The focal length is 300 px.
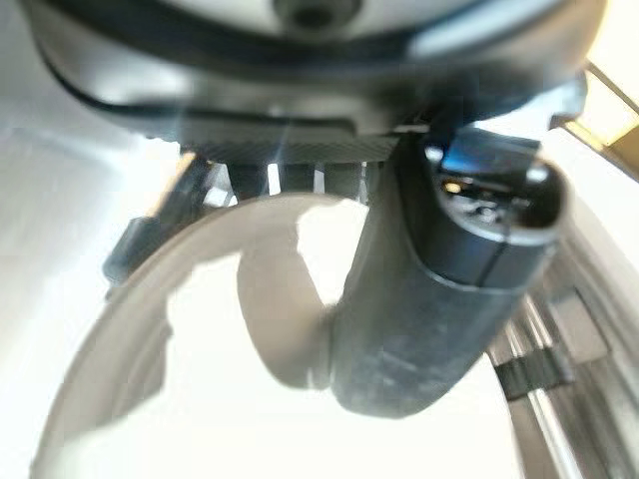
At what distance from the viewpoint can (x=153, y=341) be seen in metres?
0.096

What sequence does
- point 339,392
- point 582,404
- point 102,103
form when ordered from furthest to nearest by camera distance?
point 582,404 > point 339,392 > point 102,103

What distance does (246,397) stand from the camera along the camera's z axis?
0.098 m

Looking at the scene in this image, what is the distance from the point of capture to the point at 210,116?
0.058 metres

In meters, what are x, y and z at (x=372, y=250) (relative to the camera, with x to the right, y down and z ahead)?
(0.008, 0.000, 0.063)

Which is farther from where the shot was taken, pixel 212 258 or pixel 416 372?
pixel 212 258

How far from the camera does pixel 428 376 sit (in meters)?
0.068

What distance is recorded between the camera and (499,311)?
56mm

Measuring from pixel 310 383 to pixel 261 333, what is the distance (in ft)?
0.077

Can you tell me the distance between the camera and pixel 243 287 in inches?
4.08

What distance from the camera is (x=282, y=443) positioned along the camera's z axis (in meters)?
0.094

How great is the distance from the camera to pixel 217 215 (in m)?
0.111

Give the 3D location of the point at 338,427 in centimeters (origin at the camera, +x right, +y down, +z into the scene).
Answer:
(0.2, 5.8, 10.0)

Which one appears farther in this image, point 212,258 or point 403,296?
point 212,258

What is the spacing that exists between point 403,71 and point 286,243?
72 millimetres

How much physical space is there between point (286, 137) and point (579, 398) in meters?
0.212

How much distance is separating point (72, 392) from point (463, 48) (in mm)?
122

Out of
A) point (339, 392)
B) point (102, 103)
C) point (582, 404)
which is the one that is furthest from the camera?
point (582, 404)

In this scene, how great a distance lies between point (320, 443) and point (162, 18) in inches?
4.35

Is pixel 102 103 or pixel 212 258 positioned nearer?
pixel 102 103

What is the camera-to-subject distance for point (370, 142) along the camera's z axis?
0.212 ft

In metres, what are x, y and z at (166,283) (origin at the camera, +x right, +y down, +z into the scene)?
(-0.055, 0.010, 0.100)

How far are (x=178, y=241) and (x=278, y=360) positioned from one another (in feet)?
0.179
